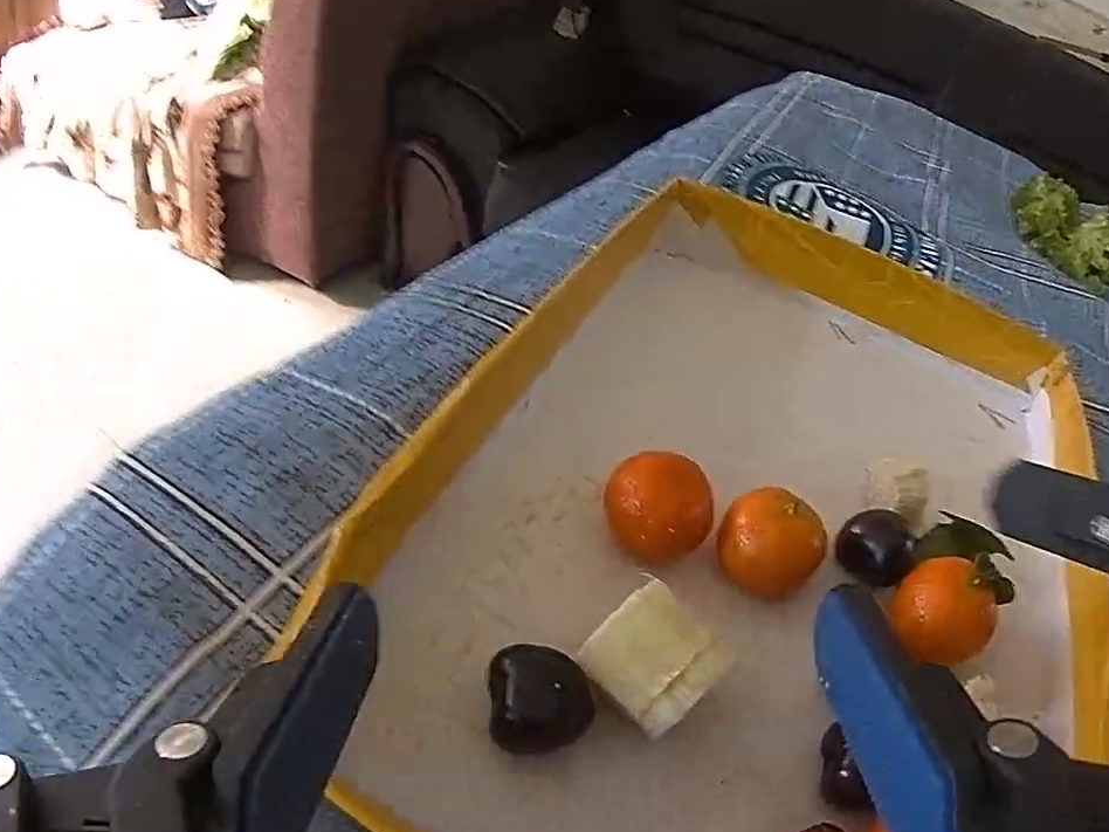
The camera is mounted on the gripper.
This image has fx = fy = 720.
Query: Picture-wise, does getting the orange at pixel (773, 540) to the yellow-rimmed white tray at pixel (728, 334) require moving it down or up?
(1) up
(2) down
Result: 1
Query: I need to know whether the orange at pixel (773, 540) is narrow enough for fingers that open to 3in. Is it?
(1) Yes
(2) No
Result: 1
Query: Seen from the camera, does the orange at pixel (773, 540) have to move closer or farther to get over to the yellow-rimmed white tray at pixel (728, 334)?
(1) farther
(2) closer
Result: 1
